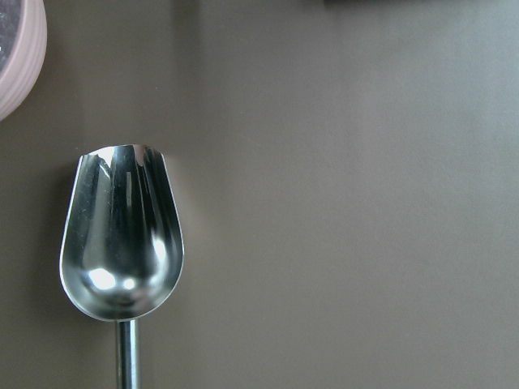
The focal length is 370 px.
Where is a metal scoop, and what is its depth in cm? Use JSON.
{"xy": [122, 243], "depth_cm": 31.9}
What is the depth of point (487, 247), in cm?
37.2
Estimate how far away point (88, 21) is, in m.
0.34
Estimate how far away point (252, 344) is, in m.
0.35
